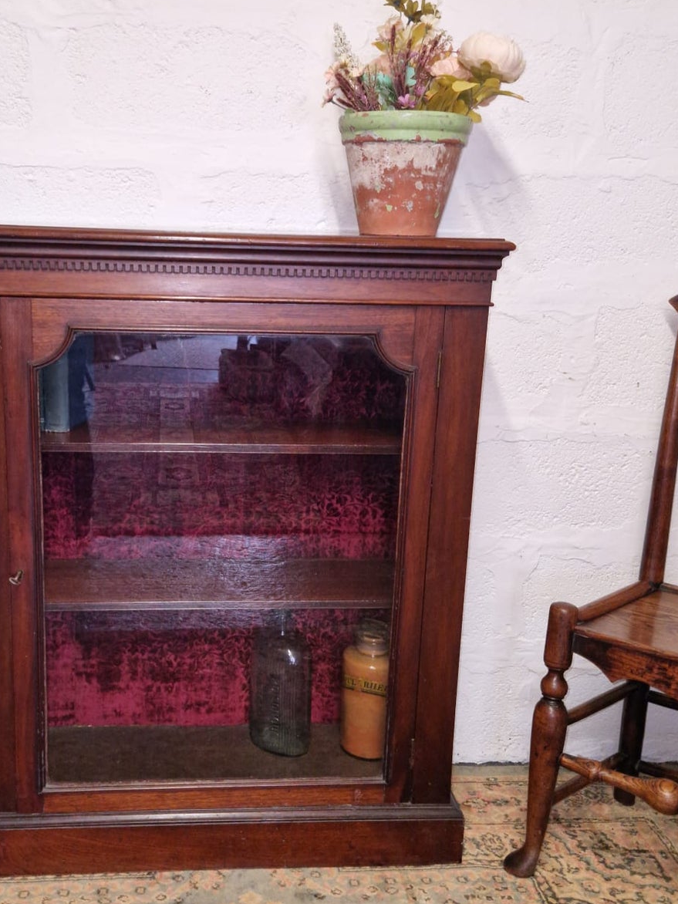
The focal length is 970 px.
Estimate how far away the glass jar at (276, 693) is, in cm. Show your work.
Endpoints: (284, 613), (284, 756)
Physical span ≈ 28.0 cm
Span in pixels = 756 − 613 = 143 px
Depth = focal length × physical span / span in pixels = 970 × 28.0 / 143 = 189.9 cm
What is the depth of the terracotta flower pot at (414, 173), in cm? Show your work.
Endpoints: (339, 128), (472, 128)
Physical span ≈ 23.0 cm
Span in pixels = 472 − 339 = 133 px
Depth = focal length × physical span / span in pixels = 970 × 23.0 / 133 = 167.7 cm
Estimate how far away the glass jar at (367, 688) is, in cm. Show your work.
Endpoints: (366, 618), (363, 758)
Physical span ≈ 26.9 cm
Span in pixels = √((366 − 363)² + (758 − 618)²) = 140 px
Depth = focal length × physical span / span in pixels = 970 × 26.9 / 140 = 186.4 cm
